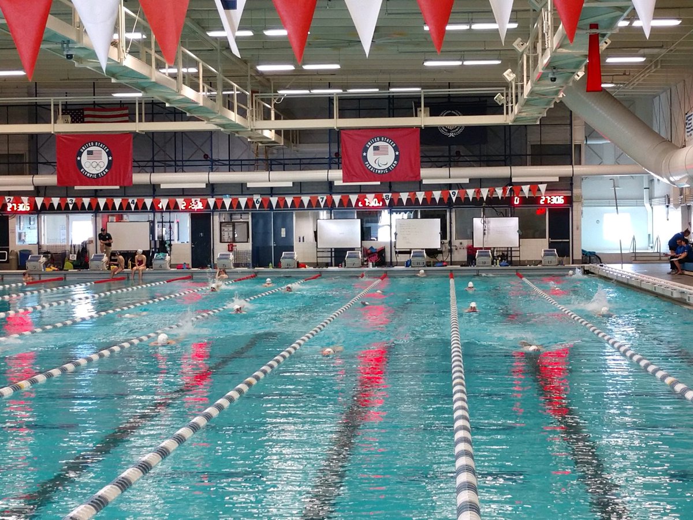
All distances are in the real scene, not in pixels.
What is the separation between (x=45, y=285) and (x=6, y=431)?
15.1m

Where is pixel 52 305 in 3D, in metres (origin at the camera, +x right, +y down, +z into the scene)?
(-5.57, 0.86, 14.78)

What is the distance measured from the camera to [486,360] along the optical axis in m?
8.59

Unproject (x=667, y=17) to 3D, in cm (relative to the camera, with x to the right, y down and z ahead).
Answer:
(625, -472, 1517)

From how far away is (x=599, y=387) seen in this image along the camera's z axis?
7.10 metres

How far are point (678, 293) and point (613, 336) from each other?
5072 millimetres

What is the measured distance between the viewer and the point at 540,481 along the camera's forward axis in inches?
182

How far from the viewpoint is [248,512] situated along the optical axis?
13.8 feet

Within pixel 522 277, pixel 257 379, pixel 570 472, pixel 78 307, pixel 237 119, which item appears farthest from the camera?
pixel 522 277

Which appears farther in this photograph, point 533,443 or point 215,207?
point 215,207

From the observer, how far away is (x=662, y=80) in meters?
22.6

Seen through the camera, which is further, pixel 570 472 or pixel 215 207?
pixel 215 207

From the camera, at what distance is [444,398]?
6.71 meters

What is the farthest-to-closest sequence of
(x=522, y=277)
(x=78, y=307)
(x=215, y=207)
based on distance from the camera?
(x=215, y=207), (x=522, y=277), (x=78, y=307)

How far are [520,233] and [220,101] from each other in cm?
1365

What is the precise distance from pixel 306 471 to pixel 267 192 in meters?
22.4

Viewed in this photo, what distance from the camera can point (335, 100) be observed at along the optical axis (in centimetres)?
1884

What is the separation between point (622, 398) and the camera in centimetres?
666

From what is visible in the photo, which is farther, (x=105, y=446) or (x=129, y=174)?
(x=129, y=174)

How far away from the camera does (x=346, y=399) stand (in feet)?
22.1

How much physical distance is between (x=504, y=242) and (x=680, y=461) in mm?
20639

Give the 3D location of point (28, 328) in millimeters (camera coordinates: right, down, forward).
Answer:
(-4717, 1014, 11555)

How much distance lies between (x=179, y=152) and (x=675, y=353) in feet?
70.3
